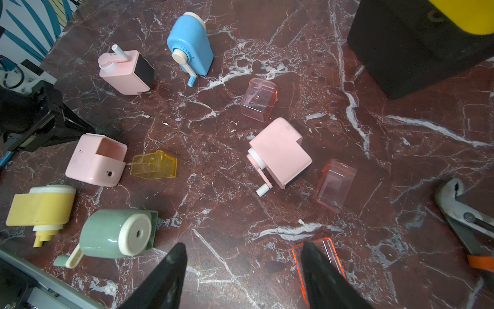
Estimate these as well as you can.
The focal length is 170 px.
[request] Question for the scene: gripper goes 0.11 meters ahead in its facing direction — is the rounded sage-green crank sharpener at [114, 235] still beyond it? Answer in JSON.
[reply] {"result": false}
[request] Is the yellow box-shaped sharpener at [40, 206] positioned to the left or right of the gripper in this frame? Answer in JSON.
[reply] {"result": "left"}
[request] Please say if the rounded sage-green crank sharpener at [114, 235] is on the left or right of the tool. Answer in JSON.
[reply] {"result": "left"}
[request] How far is the yellow box-shaped sharpener at [40, 206] beyond where the jaws currently end, along the gripper axis in m? Answer in JSON.
[reply] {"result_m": 0.159}
